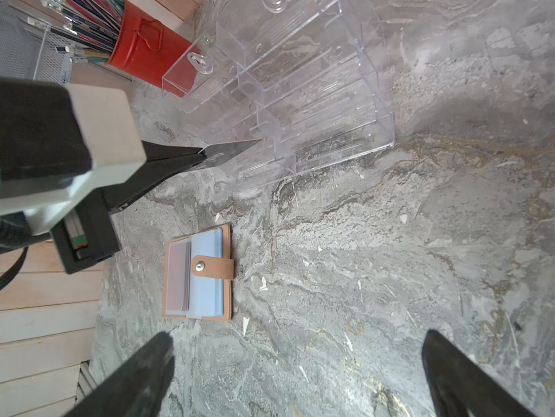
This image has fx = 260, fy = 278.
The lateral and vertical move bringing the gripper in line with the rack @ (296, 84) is 0.01 meters left and 0.07 meters up.
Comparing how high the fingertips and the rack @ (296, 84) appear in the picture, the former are lower.
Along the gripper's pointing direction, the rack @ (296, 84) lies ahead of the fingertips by 0.25 meters.
